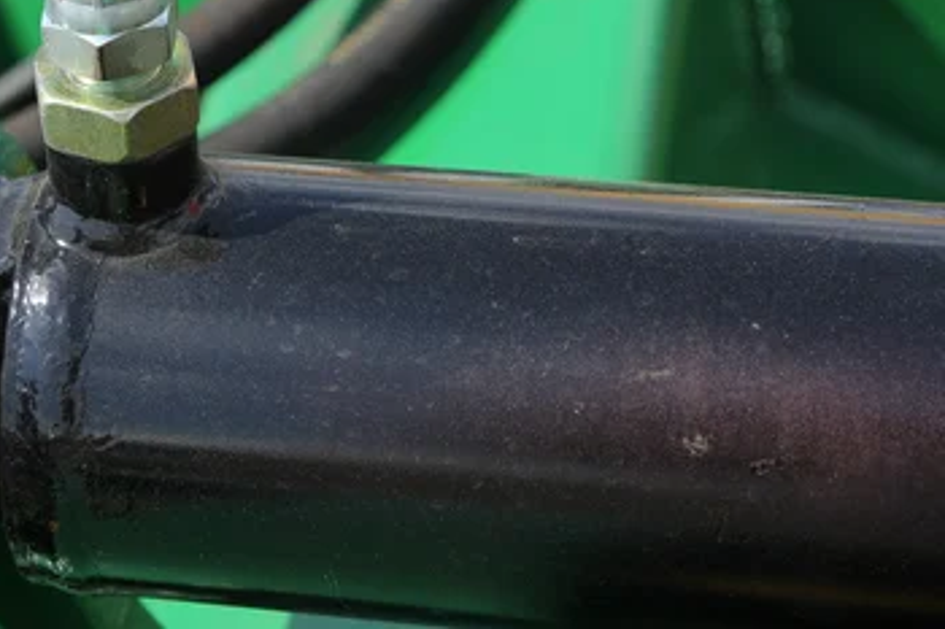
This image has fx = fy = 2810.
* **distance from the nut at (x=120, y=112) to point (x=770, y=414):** 0.124 m.
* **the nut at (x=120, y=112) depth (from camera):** 0.495 m.
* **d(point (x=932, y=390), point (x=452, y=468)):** 0.083 m.
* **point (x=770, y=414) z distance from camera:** 0.481 m.
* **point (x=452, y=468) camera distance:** 0.490 m.
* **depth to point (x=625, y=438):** 0.485 m.
